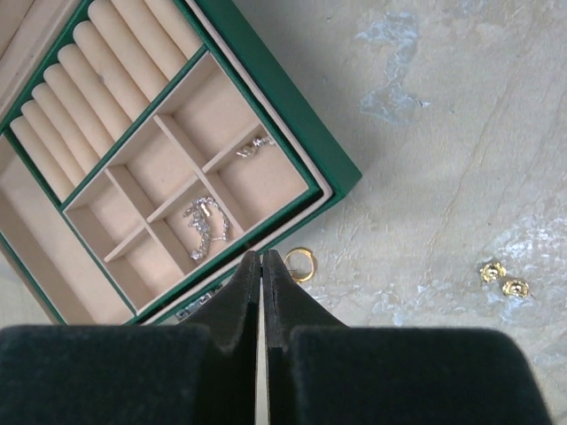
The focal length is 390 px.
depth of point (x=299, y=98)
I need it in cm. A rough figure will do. I'd say 22 centimetres.
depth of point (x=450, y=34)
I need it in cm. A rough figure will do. I'd say 20 centimetres.
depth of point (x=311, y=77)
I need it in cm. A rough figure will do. I'd say 23 centimetres.
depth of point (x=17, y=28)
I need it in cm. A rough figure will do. I'd say 21 centimetres.
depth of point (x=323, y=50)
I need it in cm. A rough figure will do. I'd say 22 centimetres.
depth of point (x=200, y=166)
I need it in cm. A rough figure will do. I'd say 20 centimetres.
